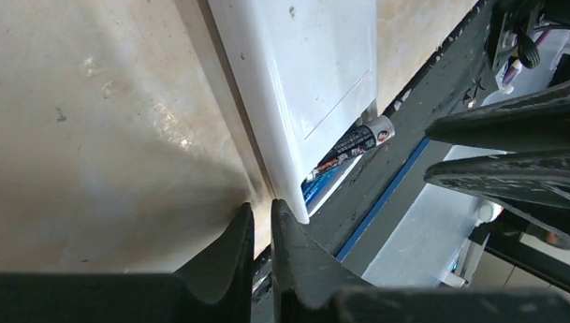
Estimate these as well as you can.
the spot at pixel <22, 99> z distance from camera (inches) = 2.9
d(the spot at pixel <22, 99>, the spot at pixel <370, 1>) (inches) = 3.8
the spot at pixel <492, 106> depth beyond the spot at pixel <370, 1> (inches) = 1.1
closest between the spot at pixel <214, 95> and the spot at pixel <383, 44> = spot at pixel <214, 95>
